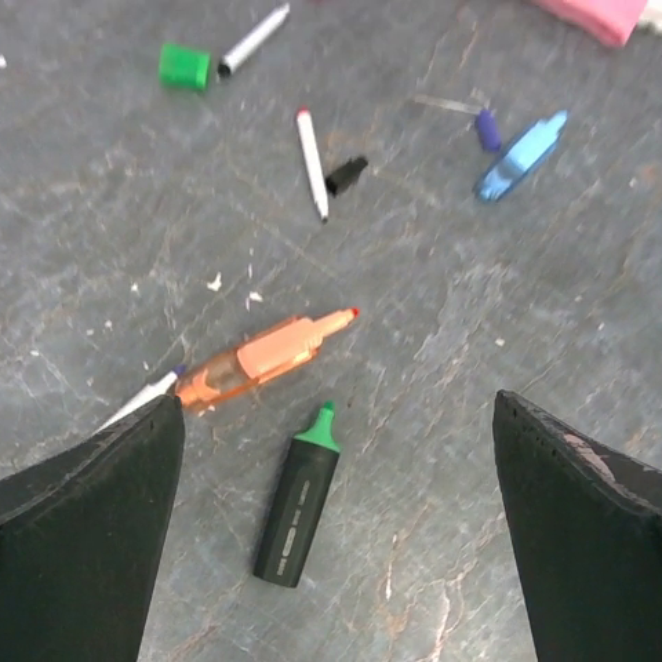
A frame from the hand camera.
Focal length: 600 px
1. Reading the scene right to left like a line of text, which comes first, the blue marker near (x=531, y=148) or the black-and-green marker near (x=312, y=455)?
the blue marker
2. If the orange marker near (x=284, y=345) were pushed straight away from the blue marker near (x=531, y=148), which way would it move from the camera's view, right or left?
left
